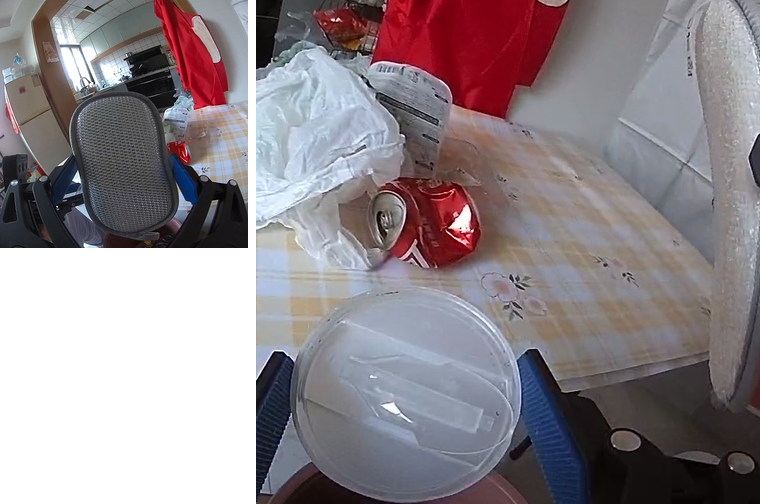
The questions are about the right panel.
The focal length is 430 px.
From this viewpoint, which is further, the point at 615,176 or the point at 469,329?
the point at 615,176

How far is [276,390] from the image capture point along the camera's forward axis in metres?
0.09

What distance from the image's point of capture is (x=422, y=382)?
12.1cm

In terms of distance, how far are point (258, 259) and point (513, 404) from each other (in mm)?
275

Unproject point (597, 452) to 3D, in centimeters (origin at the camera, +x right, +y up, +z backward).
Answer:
(2.1, -4.1, -8.2)

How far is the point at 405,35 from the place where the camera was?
29.58 inches

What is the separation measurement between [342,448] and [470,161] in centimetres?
52.3

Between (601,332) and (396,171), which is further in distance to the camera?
(601,332)

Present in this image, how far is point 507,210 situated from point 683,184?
60.2cm

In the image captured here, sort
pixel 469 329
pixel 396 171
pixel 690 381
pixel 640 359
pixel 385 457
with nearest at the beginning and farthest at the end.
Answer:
pixel 385 457 < pixel 469 329 < pixel 396 171 < pixel 640 359 < pixel 690 381

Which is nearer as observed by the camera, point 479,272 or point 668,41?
point 479,272

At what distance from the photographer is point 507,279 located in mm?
433

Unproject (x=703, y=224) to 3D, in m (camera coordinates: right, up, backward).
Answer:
(0.479, 0.063, -0.956)

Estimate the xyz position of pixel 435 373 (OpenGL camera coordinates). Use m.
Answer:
(-0.021, -0.037, -0.124)

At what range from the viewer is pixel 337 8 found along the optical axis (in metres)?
1.38

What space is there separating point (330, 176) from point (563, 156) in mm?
613

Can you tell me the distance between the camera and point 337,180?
284 millimetres

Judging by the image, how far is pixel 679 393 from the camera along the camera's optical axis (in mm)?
1098

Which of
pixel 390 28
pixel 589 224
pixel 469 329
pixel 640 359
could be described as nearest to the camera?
pixel 469 329

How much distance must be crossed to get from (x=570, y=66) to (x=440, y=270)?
25.57 inches

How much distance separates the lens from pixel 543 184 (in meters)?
0.68

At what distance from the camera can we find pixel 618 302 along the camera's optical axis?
19.38 inches

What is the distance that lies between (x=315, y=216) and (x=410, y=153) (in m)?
0.16
